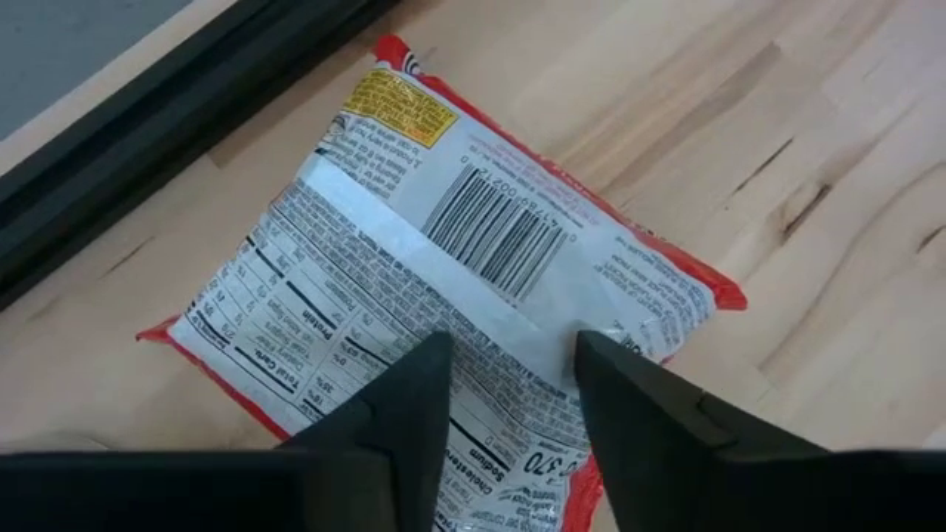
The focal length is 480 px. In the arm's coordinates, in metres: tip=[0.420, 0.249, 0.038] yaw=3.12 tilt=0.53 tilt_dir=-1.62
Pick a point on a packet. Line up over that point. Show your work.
Packet: pixel (442, 281)
Spot straight below the gripper: (520, 354)
Offset right in the image ≈ -0.017 m
Offset up in the image ≈ 0.016 m
Image right, in the arm's axes = (cos(yaw), sin(yaw)) = (cos(3.12), sin(3.12)) = (-1.000, 0.022)
Image up, in the arm's axes = (-sin(yaw), cos(yaw)) = (-0.022, -1.000)
Move = offset right * image right + offset up * image up = -0.017 * (-1.000, 0.022) + 0.016 * (-0.022, -1.000) = (0.017, -0.016) m
Target = tip + move = (0.420, 0.249) + (0.017, -0.016) = (0.437, 0.233) m
Length of the move = sqrt(0.017^2 + (-0.016)^2) = 0.023 m
Already lined up (within 0.02 m)? 0.023 >= 0.02, so no
